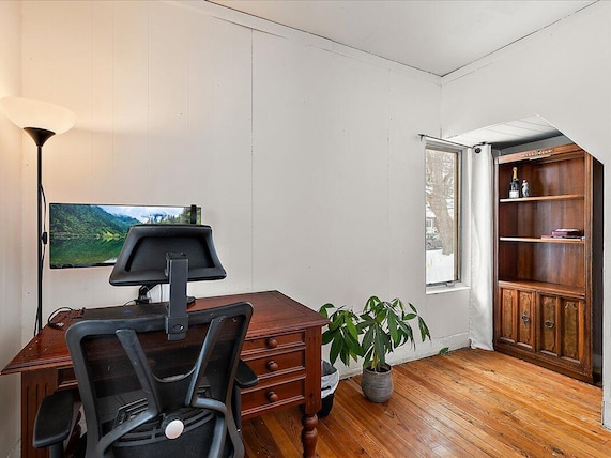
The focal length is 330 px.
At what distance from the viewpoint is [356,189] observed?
2802mm

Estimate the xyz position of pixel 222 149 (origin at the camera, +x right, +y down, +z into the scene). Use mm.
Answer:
(-572, -545, 2226)

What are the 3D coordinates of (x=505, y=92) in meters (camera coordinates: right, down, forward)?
(1.69, -1.16, 2.79)

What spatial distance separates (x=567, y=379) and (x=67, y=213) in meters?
3.81

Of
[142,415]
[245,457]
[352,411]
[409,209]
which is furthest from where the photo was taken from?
[409,209]

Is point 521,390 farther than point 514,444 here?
Yes

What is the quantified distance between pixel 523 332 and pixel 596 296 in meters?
0.67

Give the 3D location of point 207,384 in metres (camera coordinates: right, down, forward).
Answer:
(-0.35, 0.55, 1.15)

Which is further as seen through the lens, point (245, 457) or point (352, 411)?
point (352, 411)

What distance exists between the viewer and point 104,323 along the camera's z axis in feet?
2.93

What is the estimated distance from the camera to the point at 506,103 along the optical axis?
2.78 metres

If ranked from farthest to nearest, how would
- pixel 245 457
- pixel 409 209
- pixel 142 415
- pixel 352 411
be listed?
pixel 409 209 > pixel 352 411 > pixel 245 457 > pixel 142 415

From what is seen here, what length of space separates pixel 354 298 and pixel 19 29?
2.76 m

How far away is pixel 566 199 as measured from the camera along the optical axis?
311 centimetres

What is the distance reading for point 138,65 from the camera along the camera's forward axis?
78.3 inches

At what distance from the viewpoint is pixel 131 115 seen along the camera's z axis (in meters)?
1.97

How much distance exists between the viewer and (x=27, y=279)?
1.75m

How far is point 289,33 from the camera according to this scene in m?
2.47

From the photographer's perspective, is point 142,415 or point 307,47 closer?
point 142,415

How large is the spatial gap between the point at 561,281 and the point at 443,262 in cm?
106

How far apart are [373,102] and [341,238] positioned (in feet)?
4.09

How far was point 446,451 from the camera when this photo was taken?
1880 millimetres

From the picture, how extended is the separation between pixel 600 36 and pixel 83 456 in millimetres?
3598
